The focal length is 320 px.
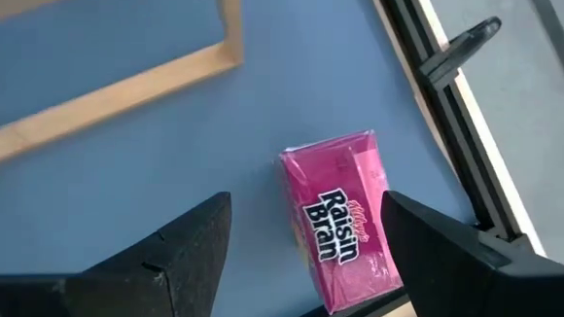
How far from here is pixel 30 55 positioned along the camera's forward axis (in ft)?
0.774

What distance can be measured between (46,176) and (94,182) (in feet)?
0.114

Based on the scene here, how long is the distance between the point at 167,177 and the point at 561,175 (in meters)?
1.427

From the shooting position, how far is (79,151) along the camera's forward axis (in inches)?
9.32

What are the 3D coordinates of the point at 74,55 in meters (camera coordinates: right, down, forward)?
(-0.158, -0.078, 0.239)

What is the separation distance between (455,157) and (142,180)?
256 millimetres

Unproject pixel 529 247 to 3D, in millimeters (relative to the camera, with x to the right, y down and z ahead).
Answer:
(208, 75, 264)

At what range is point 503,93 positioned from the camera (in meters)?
1.129

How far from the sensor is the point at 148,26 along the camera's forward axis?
9.76 inches

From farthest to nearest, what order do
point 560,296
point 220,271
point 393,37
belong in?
point 393,37
point 220,271
point 560,296

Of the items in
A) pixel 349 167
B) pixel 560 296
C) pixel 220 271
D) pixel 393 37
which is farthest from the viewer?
pixel 393 37

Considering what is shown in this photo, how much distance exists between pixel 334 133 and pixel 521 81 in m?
1.238

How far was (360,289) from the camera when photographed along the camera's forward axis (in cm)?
12.8

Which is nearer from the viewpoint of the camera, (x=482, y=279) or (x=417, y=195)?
(x=482, y=279)

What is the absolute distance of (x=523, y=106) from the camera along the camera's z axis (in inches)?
44.83

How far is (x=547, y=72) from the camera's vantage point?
45.71 inches

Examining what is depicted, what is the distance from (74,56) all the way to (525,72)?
55.42 inches

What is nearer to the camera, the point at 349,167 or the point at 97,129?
the point at 349,167

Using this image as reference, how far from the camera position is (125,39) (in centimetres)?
24.5

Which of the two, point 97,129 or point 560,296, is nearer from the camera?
point 560,296

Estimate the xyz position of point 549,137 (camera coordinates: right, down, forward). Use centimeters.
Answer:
(97.8, -7.6, 114.5)

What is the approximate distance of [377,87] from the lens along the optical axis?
0.270 m

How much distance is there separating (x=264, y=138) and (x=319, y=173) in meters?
0.130
